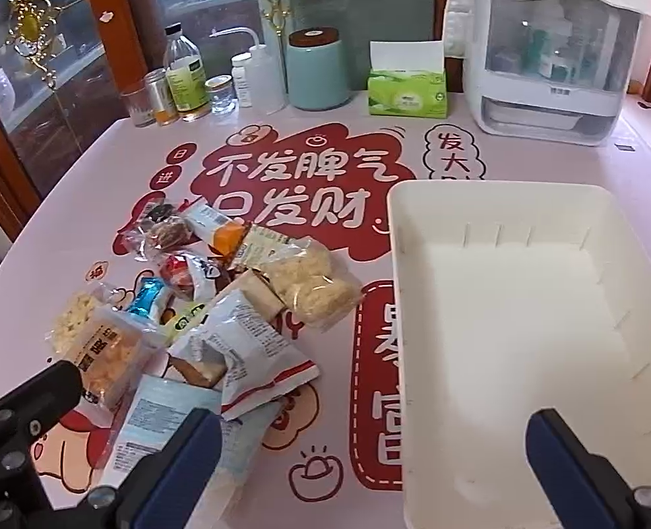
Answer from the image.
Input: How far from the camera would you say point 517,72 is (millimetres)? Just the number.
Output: 484
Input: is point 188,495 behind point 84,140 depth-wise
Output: No.
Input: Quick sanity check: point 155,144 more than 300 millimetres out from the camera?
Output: Yes.
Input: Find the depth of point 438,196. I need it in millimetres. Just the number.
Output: 381
